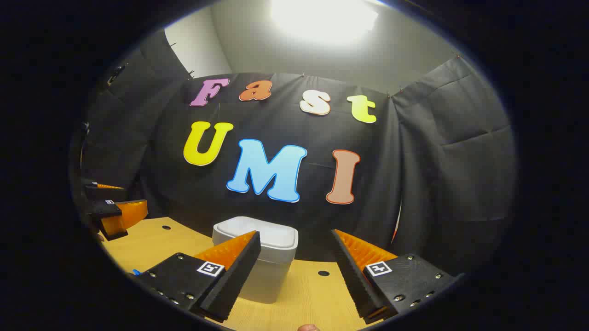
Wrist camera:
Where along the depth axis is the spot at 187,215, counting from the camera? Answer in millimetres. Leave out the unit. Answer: 539
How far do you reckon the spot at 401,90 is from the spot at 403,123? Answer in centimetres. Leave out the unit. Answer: 25.2
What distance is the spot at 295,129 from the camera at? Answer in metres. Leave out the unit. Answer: 0.503
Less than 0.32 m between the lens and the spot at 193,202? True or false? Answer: False
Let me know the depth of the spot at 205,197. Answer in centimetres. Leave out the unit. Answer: 52.0
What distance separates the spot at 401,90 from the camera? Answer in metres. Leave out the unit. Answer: 0.507
